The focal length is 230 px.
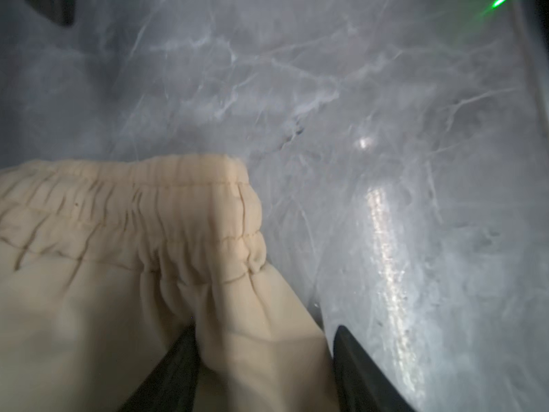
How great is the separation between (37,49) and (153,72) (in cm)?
7.2

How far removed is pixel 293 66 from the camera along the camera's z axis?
0.119 metres

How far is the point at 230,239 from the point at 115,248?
0.181 feet

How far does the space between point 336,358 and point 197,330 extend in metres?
0.054

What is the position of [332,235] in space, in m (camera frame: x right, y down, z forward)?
(0.027, 0.013, 0.111)

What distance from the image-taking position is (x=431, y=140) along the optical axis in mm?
112

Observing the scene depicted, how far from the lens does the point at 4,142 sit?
12.5 centimetres

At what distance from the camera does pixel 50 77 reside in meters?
0.127

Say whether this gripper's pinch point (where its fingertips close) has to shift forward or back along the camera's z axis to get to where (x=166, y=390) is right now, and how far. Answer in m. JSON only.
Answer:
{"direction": "back", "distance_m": 0.033}

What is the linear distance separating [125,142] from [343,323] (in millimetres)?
140

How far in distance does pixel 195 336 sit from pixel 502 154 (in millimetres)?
153

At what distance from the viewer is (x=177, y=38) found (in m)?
0.124

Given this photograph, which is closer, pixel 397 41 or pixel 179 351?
pixel 179 351

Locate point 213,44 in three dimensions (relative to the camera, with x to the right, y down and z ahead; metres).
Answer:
(-0.033, -0.080, 0.123)

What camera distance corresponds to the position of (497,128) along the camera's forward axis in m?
0.111

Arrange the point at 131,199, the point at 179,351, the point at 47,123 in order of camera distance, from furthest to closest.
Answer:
1. the point at 47,123
2. the point at 131,199
3. the point at 179,351

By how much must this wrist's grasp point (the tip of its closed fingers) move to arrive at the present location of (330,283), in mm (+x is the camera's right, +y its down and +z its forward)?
(30, -17, 15)

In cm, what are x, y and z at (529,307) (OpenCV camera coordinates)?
(11.2, 4.2, 10.3)

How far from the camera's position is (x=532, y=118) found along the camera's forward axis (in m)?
0.110

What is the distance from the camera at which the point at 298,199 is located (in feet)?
0.371

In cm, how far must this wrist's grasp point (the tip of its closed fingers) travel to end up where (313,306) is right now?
2.7

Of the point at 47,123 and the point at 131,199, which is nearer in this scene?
the point at 131,199

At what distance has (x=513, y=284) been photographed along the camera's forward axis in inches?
4.12

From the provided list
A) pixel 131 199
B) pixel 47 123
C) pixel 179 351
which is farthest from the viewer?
pixel 47 123

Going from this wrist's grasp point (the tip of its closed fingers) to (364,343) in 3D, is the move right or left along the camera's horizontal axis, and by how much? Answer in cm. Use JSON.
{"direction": "right", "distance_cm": 4.4}

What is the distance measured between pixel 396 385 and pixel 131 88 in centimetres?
19.0
